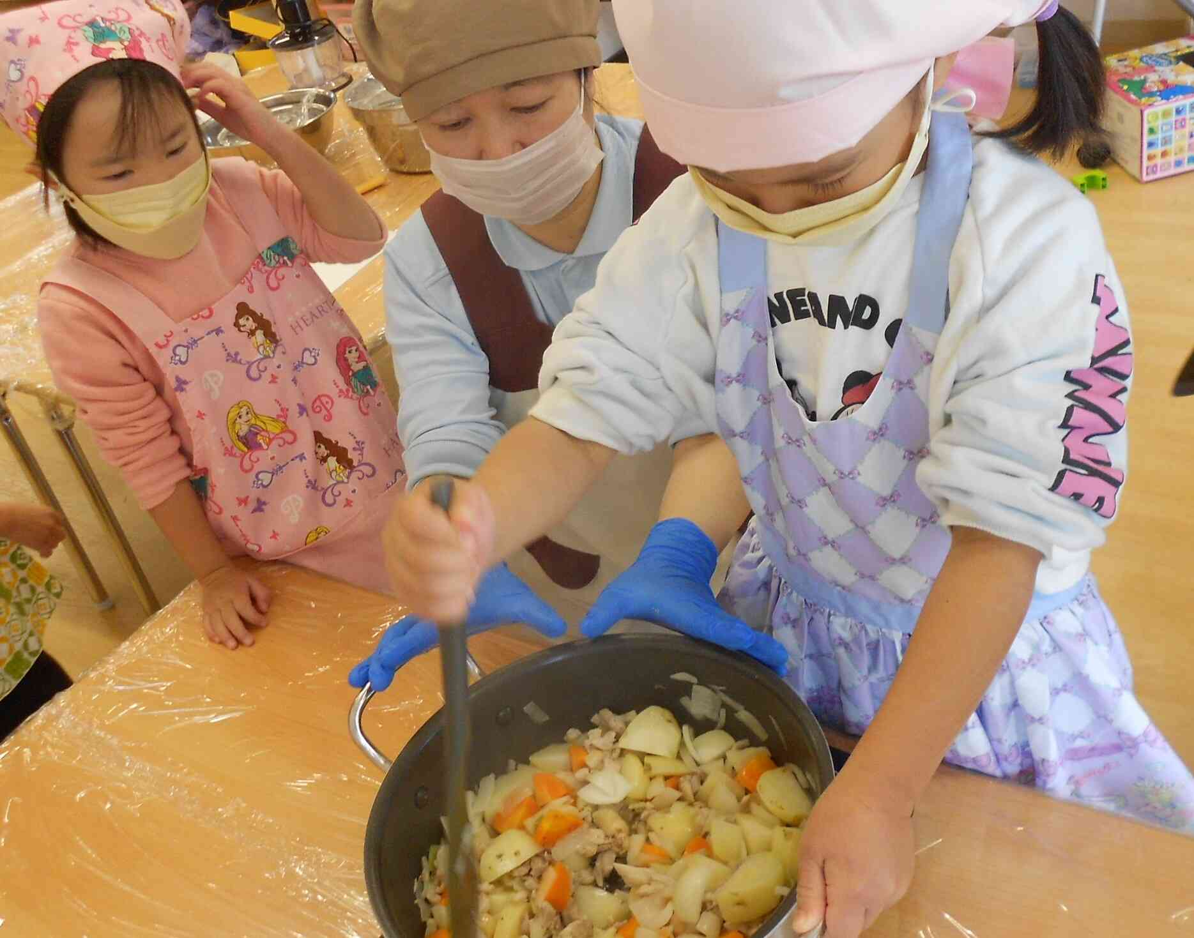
- How far is the blue rubber glove seen at column 480, row 619 located from the brown apron seen at column 516, row 314?
- Straight line: 30.9 centimeters.
- Let me know the depth of the white face mask seen at column 839, row 210.
- 90.5 centimeters from the camera.
- What's the z-distance of the brown apron seen at column 516, row 314 from the camera?
- It's about 131.0 centimeters away.
- Figure out whether point column 32, row 585 or the blue rubber glove seen at column 480, row 619 is nearer the camera.
- The blue rubber glove seen at column 480, row 619 is in front.
- Say the depth of the pink apron seen at column 267, row 395.
- I'd say 144.3 centimeters.
